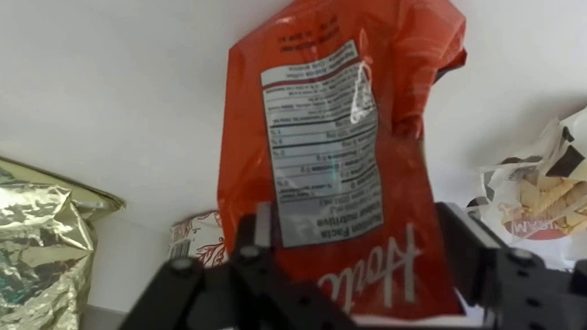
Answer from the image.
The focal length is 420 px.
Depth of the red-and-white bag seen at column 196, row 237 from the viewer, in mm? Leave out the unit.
407

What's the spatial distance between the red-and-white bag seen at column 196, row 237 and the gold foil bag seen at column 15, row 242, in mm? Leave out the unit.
157

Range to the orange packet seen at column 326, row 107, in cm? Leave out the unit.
16.3

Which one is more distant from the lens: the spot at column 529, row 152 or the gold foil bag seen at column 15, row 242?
gold foil bag seen at column 15, row 242

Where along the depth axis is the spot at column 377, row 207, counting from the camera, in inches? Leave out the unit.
5.8

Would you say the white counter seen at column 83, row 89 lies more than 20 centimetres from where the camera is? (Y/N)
Y.

